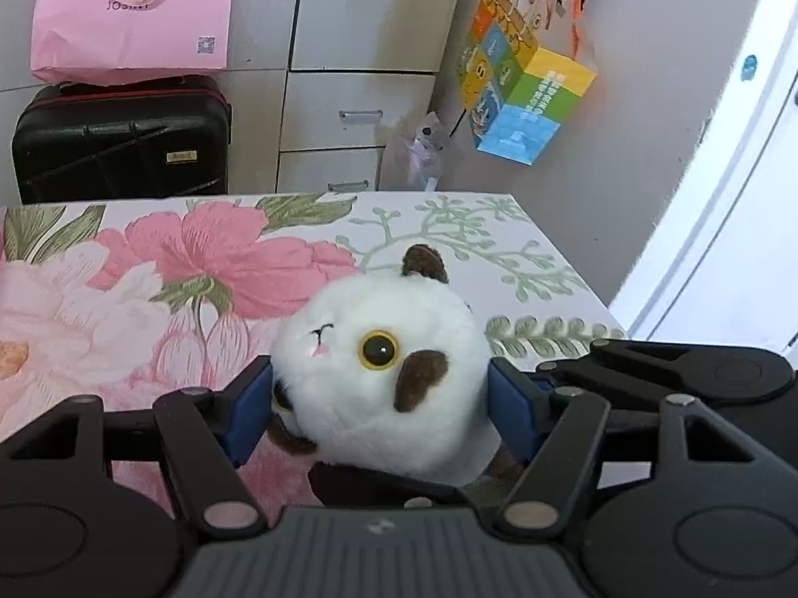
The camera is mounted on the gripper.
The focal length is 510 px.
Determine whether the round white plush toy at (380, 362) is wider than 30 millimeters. Yes
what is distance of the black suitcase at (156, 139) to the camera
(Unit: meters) Approximately 0.692 meters
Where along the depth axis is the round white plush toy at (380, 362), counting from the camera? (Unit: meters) Approximately 0.133 meters
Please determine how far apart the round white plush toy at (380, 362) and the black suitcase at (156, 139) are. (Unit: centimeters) Approximately 67.5 centimeters
